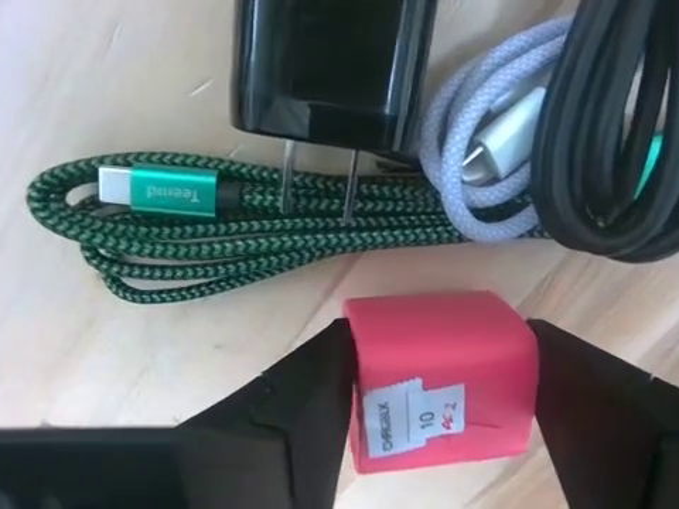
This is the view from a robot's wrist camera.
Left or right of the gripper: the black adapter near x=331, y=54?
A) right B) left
B)
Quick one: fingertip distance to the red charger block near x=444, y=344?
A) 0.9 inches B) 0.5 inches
B)
